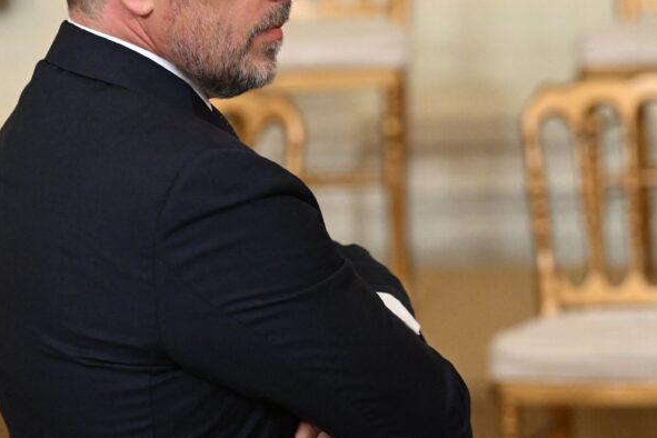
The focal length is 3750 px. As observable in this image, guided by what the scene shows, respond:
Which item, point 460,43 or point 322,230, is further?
point 460,43

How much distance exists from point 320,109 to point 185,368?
806 cm

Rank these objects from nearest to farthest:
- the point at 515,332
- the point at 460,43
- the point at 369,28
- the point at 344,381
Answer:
the point at 344,381 → the point at 515,332 → the point at 369,28 → the point at 460,43

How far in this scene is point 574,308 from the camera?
8.68 metres

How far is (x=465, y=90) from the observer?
11.7 metres

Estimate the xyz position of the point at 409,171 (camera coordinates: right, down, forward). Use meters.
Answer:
(0.25, -0.15, 11.74)

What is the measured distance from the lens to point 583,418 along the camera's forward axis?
29.4 ft

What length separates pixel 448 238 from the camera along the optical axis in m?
11.8

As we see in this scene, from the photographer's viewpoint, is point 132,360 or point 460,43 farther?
point 460,43

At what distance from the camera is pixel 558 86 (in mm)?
8427

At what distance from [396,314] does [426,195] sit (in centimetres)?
766

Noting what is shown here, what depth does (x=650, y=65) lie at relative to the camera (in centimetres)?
953

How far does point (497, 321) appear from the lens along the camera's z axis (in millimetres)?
9907

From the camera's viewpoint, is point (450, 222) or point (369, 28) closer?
point (369, 28)

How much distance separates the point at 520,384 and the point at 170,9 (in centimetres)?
385

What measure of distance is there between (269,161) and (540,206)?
190 inches

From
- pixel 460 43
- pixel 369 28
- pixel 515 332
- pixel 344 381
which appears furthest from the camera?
pixel 460 43

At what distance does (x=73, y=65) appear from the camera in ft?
12.9

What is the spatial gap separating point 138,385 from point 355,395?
9.3 inches

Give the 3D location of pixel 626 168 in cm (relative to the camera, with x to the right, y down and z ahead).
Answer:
(71, -12, 900)

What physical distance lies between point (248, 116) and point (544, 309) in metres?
1.08

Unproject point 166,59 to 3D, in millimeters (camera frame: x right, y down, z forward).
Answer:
(-168, -165, 3882)

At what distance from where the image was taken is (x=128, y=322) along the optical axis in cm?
370
